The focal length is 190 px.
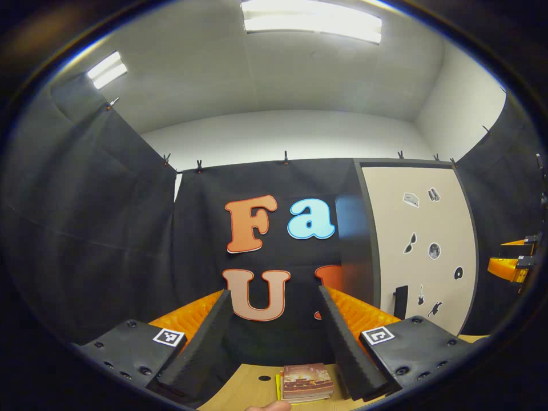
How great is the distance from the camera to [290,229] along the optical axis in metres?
0.838

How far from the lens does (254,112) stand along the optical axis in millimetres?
2032

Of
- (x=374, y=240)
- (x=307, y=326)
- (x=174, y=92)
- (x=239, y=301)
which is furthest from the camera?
(x=174, y=92)

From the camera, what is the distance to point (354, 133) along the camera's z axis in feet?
5.916

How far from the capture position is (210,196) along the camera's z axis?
974 mm

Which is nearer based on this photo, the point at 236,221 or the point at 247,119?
the point at 236,221

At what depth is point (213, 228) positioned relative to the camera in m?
0.894

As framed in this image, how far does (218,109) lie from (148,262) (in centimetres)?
217.6

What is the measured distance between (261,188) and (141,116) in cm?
236.3

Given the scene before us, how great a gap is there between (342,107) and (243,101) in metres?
1.252

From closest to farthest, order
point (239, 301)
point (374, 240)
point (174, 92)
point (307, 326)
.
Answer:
1. point (374, 240)
2. point (307, 326)
3. point (239, 301)
4. point (174, 92)

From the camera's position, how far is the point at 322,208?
85.9 cm

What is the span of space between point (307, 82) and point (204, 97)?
1245 mm

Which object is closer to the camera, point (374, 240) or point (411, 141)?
point (374, 240)

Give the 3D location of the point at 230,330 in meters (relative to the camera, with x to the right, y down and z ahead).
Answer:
(-0.216, 0.713, 0.690)

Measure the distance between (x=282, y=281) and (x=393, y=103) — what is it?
2611mm

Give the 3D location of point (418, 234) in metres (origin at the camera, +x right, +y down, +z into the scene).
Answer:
(0.330, 0.075, 0.316)

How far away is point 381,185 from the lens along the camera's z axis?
0.398 metres

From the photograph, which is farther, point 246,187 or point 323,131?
point 323,131

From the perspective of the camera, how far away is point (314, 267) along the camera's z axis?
0.737m

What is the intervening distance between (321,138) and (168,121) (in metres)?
2.100

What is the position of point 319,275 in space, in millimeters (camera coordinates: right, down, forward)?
(195, 340, 705)

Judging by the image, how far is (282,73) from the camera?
144.9 centimetres
